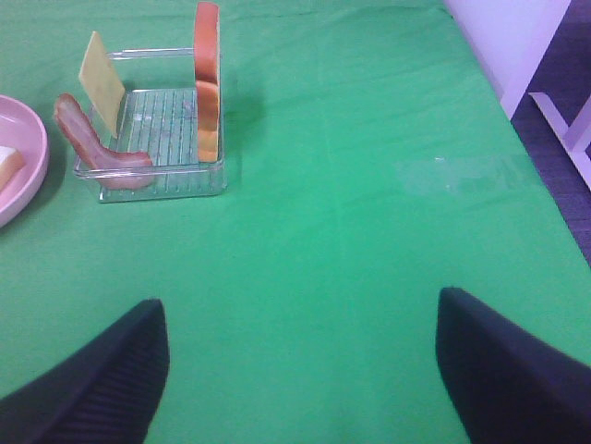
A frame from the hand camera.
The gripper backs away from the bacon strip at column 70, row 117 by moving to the right.
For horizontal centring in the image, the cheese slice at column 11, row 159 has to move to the right.
